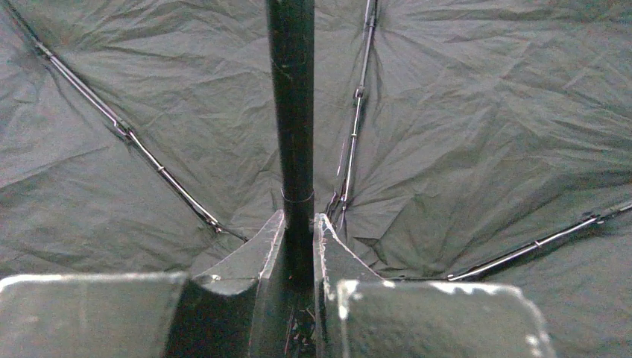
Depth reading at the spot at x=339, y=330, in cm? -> 3.0
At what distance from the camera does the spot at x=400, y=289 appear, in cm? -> 3.3
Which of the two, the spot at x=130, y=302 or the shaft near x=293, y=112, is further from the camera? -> shaft near x=293, y=112
